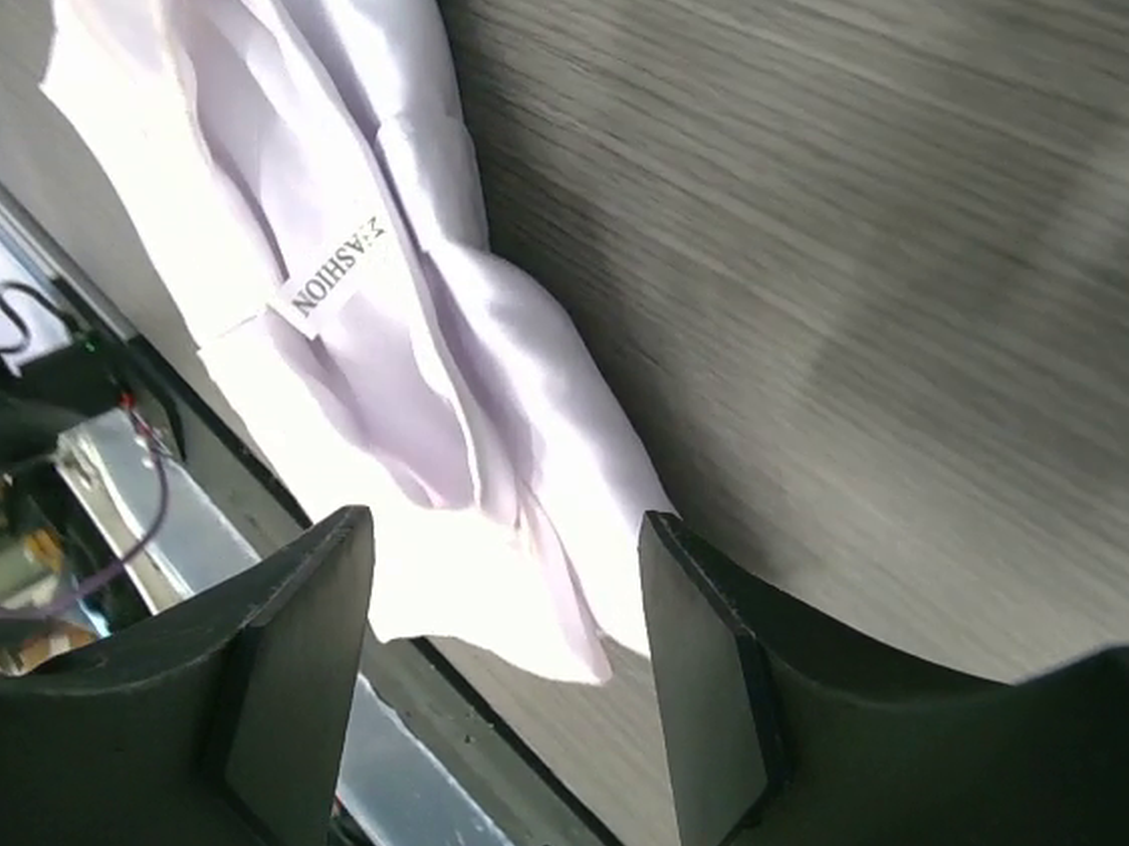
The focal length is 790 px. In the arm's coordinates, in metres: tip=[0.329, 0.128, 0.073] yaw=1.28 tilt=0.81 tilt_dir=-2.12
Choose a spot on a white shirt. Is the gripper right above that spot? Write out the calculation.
White shirt: at (376, 310)
Where the gripper would land: (693, 389)
Offset right in the picture ≈ -0.083 m
Offset up in the picture ≈ -0.003 m
Picture right, in the arm's axes = (cos(yaw), sin(yaw)) = (cos(1.28), sin(1.28)) = (0.287, 0.958)
Picture up, in the arm's axes = (-sin(yaw), cos(yaw)) = (-0.958, 0.287)
Move = offset right · picture right + offset up · picture up = -0.083 · (0.287, 0.958) + (-0.003) · (-0.958, 0.287) = (-0.021, -0.080) m
New position = tip + move = (0.329, 0.128) + (-0.021, -0.080) = (0.308, 0.048) m
Distance to move = √((-0.021)² + (-0.080)²) = 0.083 m
Lined up (within 0.02 m)? 0.083 ≥ 0.02, so no
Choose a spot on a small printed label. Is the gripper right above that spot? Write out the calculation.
Small printed label: at (330, 276)
Where the gripper would land: (693, 389)
Offset right in the picture ≈ -0.098 m
Offset up in the picture ≈ 0.003 m
Picture right, in the arm's axes = (cos(yaw), sin(yaw)) = (cos(1.28), sin(1.28)) = (0.287, 0.958)
Picture up, in the arm's axes = (-sin(yaw), cos(yaw)) = (-0.958, 0.287)
Move = offset right · picture right + offset up · picture up = -0.098 · (0.287, 0.958) + 0.003 · (-0.958, 0.287) = (-0.031, -0.093) m
New position = tip + move = (0.329, 0.128) + (-0.031, -0.093) = (0.298, 0.035) m
Distance to move = √((-0.031)² + (-0.093)²) = 0.098 m
Lined up (within 0.02 m)? 0.098 ≥ 0.02, so no
